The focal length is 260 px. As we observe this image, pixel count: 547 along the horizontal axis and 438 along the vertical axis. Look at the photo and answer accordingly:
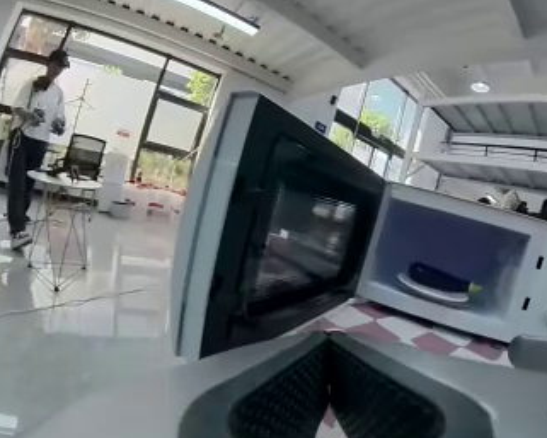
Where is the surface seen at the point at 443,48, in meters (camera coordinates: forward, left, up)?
(1.904, -1.634, 1.745)

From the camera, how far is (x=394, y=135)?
4.38 metres

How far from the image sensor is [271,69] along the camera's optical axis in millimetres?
3961

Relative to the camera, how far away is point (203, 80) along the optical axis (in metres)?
3.77

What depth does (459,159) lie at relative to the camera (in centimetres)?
132.4

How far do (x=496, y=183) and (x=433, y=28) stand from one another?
170.3cm

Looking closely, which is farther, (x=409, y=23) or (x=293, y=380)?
(x=409, y=23)

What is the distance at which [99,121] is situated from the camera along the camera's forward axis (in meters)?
3.22

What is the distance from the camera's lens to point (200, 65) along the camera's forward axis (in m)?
3.68

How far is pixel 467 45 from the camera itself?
1678 mm

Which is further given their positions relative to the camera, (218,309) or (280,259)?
(280,259)

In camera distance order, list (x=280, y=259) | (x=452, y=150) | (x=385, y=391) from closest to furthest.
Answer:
(x=385, y=391) → (x=280, y=259) → (x=452, y=150)

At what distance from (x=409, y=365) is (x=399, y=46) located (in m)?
3.33

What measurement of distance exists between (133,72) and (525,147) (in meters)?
4.65

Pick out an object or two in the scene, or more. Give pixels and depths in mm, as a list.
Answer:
- eggplant (449, 280): 442 mm

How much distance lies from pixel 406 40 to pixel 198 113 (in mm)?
3073

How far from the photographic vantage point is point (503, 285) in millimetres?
365

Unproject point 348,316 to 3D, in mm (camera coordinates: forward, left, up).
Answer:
(418, -125, -171)
